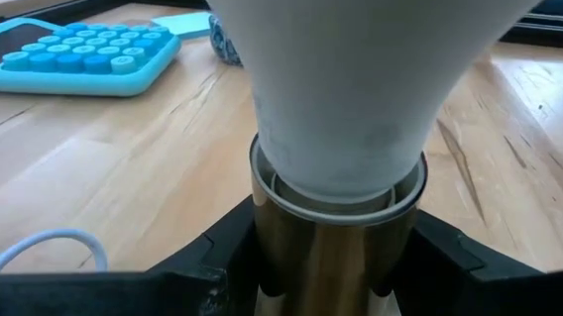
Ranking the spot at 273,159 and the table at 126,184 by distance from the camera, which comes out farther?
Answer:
It's the table at 126,184.
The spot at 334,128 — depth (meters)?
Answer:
0.053m, roughly.
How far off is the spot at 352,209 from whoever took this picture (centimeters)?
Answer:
Somewhere near 6.4cm.
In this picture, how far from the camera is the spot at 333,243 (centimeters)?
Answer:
It's 6.4cm away.
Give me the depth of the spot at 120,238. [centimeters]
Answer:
14.5cm or so.
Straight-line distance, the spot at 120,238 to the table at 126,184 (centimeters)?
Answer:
That's roughly 3.6cm.
